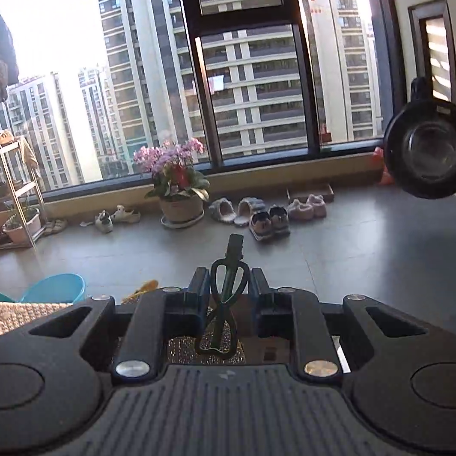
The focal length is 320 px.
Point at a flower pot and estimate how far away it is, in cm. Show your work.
Position in the image: (184, 209)
Opposite edges: (163, 211), (202, 207)
Span in pixels = √((202 − 163)² + (211 − 207)²) = 39 px
Physical span ≈ 23.9 cm
Distance from the camera = focal length × physical span / span in pixels = 320 × 23.9 / 39 = 196.1 cm
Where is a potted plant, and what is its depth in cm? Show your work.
Position in the image: (179, 186)
Opposite edges: (167, 141), (179, 222)
Span in pixels = √((179 − 167)² + (222 − 141)²) = 82 px
Physical span ≈ 48.6 cm
Distance from the camera = focal length × physical span / span in pixels = 320 × 48.6 / 82 = 189.7 cm
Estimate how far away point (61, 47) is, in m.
1.836
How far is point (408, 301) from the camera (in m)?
0.969
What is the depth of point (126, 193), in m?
2.073
